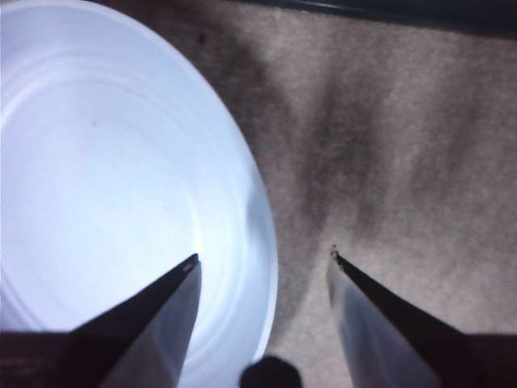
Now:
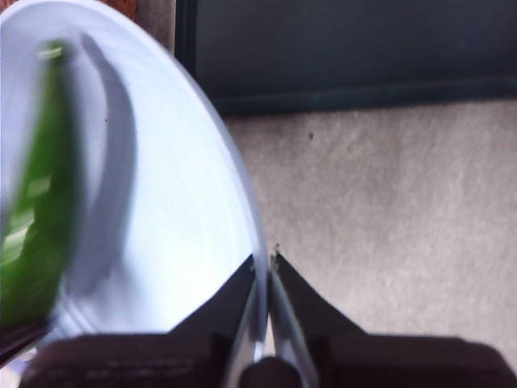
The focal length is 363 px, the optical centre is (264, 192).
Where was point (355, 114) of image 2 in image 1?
[278, 16]
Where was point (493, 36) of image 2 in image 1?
out of view
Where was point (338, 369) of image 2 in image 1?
on the gripper
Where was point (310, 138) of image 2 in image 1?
[200, 43]
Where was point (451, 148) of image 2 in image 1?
[410, 103]
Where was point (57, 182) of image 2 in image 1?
out of view
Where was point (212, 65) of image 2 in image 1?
out of view
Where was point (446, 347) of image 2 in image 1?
on the gripper
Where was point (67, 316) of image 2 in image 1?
out of view
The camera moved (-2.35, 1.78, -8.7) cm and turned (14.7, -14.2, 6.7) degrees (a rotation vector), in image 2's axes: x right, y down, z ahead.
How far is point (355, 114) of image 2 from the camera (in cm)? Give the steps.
Same point in image 1: (278, 16)
Lens distortion: small
With the camera's turn undone = (278, 16) rotated by (-14.7, 14.2, -6.7) degrees = (351, 111)
Shift in x = 351 - 355 = -4 px, too small to triangulate
Depth ≈ 23.6 cm
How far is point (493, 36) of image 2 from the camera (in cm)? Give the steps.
Same point in image 1: out of view, so can't triangulate
Depth ≈ 19.6 cm
